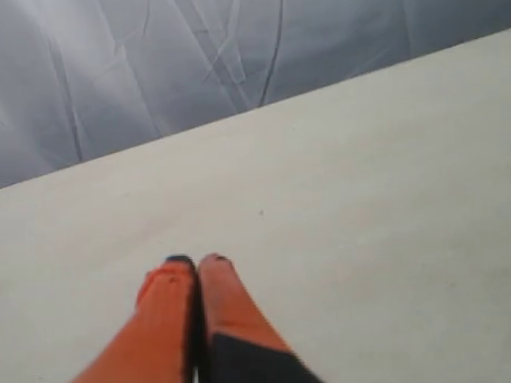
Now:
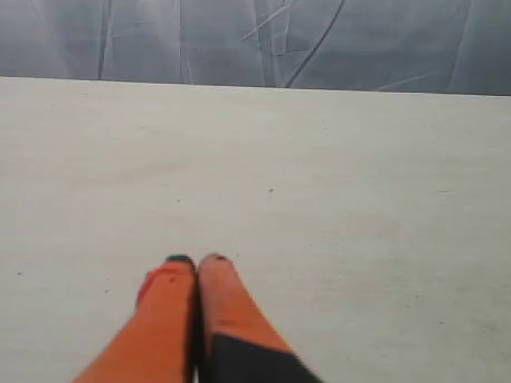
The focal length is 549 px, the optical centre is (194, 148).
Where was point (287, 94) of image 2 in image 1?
[257, 116]
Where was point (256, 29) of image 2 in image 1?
[211, 67]
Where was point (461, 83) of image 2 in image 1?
[421, 48]
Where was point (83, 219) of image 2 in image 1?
[91, 305]
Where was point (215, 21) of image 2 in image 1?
[170, 73]
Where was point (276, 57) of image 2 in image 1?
[239, 85]
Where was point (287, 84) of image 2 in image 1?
[258, 105]
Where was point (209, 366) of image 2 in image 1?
on the gripper
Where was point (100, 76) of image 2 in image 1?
[80, 159]
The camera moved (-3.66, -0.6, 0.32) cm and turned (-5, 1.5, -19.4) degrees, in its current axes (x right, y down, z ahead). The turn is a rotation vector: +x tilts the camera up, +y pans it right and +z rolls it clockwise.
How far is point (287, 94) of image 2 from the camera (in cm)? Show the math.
Match in image 1: (257, 116)
Lens distortion: small
Without the rotation = (257, 116) rotated by (5, -1.5, 19.4) degrees = (258, 89)
Shift in x = 258 - 287 = -29 px
Pixels from centre = 258 - 194 = 64 px
Depth = (focal length * move right - pixels from centre * move ahead) / shift = (549 * (-3.66) - 64 * 0.32) / (-29) = (-2009.34 - 20.48) / (-29) = -2029.82 / (-29) = 70.0 cm
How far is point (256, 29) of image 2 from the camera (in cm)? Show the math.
Match in image 1: (211, 67)
Lens distortion: small
Without the rotation = (211, 67) rotated by (5, -1.5, 19.4) degrees = (231, 26)
Shift in x = 231 - 256 = -25 px
Pixels from centre = 231 - 194 = 37 px
Depth = (focal length * move right - pixels from centre * move ahead) / shift = (549 * (-3.66) - 37 * 0.32) / (-25) = (-2009.34 - 11.84) / (-25) = -2021.18 / (-25) = 80.8 cm
